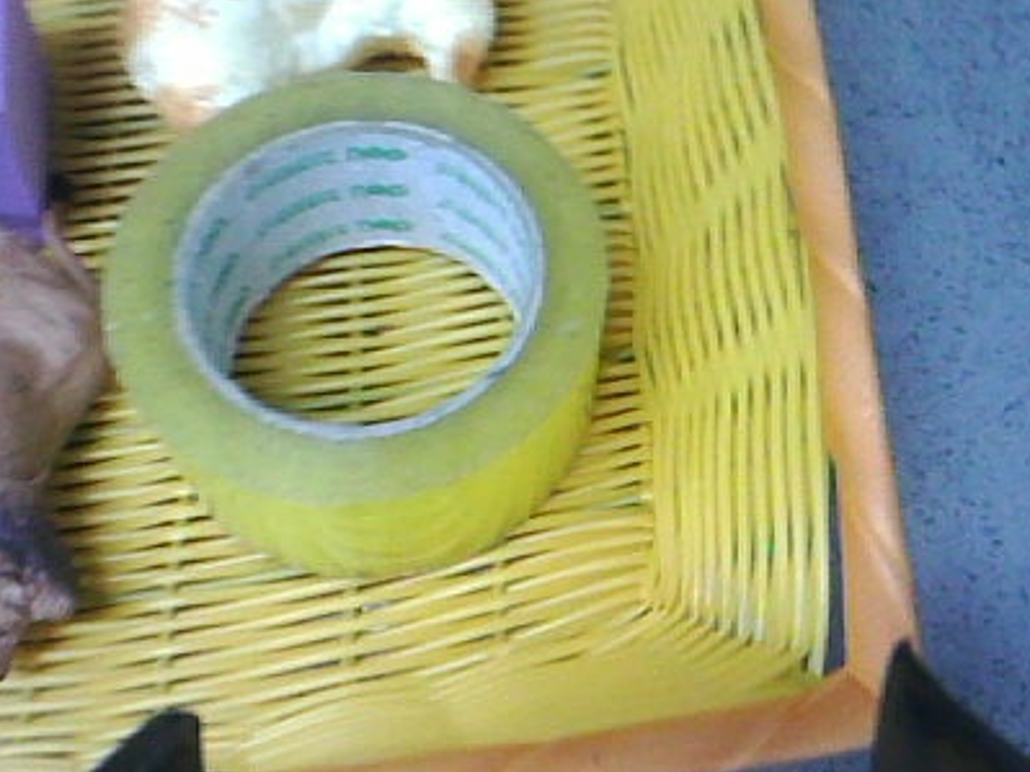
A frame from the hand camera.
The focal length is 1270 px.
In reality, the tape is 10.9 centimetres wide.
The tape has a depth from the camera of 30.9 centimetres.
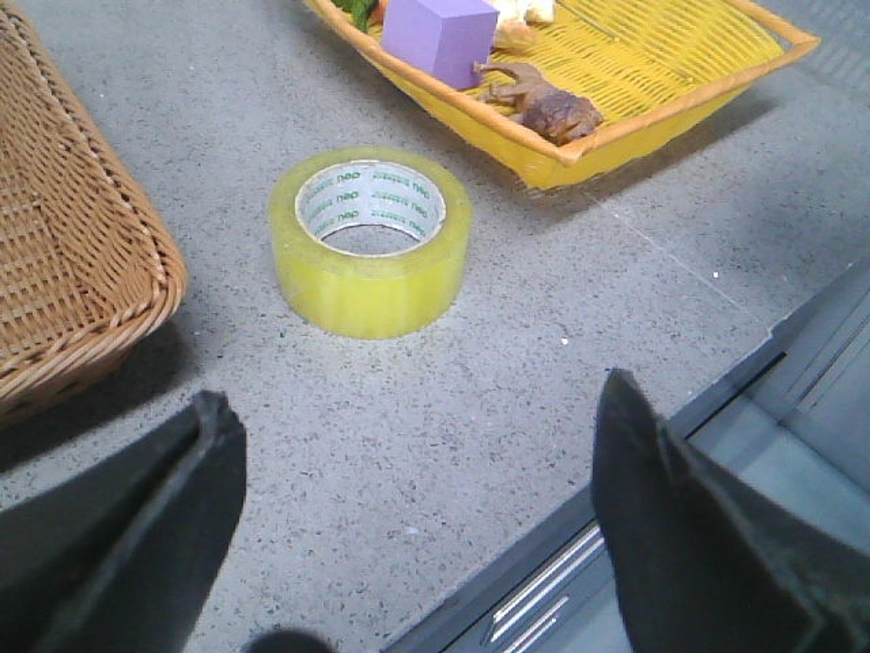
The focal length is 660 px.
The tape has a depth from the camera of 33.9 centimetres.
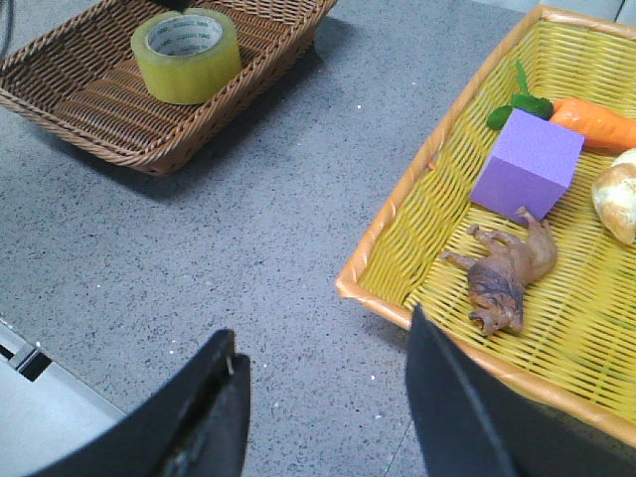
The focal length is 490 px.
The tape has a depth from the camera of 55.2 centimetres.
